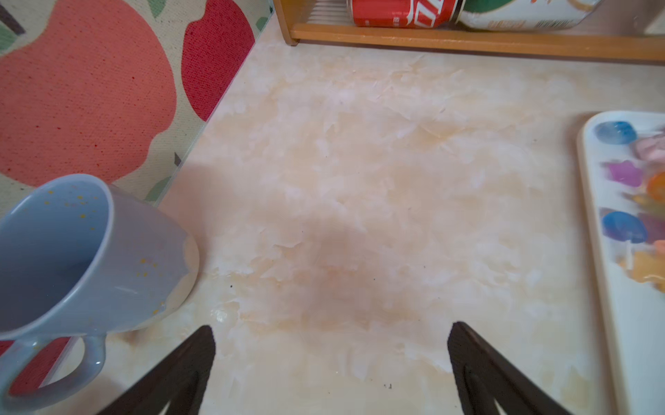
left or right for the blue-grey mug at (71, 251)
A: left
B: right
A

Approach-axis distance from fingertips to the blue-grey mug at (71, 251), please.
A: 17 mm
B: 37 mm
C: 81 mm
C

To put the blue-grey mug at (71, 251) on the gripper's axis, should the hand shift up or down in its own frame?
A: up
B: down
B

